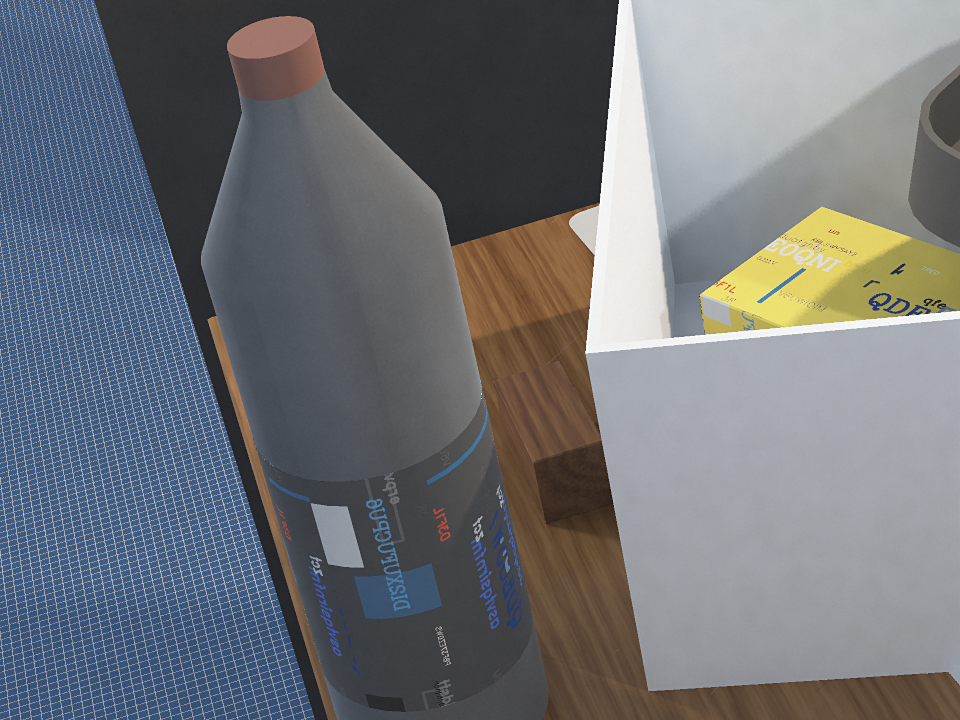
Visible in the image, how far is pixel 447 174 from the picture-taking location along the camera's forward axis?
1501 millimetres

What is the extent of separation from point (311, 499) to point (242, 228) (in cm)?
10.9

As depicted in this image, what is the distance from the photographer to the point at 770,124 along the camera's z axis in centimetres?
107.1

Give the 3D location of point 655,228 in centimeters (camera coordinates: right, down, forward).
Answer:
(8.4, -6.3, 105.5)

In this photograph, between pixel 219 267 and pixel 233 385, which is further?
pixel 233 385

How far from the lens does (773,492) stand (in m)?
0.828

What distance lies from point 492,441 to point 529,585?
0.150 metres

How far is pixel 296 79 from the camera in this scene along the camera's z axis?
73.0 cm

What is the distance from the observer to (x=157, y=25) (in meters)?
1.392

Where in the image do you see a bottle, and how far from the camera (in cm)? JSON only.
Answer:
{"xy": [366, 402], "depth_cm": 76.8}

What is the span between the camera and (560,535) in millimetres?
986

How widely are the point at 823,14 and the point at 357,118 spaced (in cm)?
35.4

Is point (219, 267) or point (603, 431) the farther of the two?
point (603, 431)

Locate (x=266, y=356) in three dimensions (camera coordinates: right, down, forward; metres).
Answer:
(-0.074, -0.001, 0.764)

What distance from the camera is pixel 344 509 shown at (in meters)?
0.796

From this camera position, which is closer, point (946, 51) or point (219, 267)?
point (219, 267)

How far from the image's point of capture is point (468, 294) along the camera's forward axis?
1164 mm

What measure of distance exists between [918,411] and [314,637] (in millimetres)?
251
